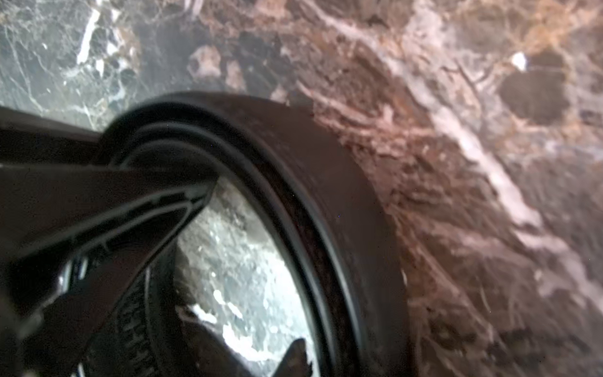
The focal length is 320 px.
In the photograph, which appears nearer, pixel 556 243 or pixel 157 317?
pixel 556 243

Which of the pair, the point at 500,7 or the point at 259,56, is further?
the point at 259,56

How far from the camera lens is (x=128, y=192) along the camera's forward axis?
9.1cm

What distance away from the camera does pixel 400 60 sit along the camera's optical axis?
91 mm

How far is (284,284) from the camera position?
12.3 cm

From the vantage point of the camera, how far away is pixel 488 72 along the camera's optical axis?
0.079m

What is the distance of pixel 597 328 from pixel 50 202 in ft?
0.423

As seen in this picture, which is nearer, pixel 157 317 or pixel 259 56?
pixel 259 56

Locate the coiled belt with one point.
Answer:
(348, 222)

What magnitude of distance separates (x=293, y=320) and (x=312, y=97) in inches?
2.92

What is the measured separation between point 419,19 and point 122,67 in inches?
5.21

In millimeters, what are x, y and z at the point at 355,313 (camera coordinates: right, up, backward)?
(13, -27, -77)

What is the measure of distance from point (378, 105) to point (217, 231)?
0.080m

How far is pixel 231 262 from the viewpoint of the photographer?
0.135 m

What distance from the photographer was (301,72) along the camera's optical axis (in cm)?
11.0

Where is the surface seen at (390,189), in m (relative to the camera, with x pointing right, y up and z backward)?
(0.028, 0.000, -0.097)

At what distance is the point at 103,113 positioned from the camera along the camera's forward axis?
16.7 centimetres

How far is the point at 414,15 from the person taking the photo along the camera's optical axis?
87 millimetres
